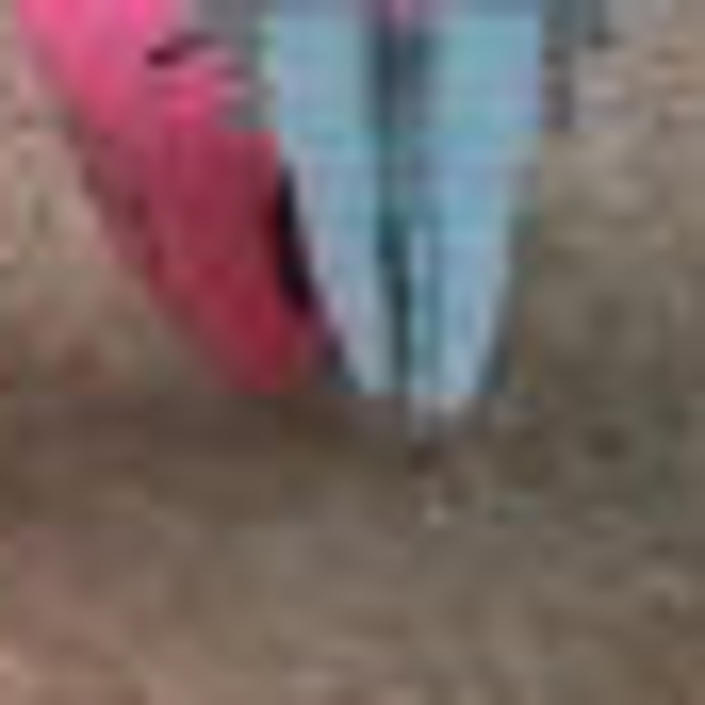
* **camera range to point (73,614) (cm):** 19
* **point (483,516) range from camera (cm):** 19
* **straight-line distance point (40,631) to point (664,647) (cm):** 7
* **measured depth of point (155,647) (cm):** 19
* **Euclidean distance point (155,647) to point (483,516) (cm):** 4
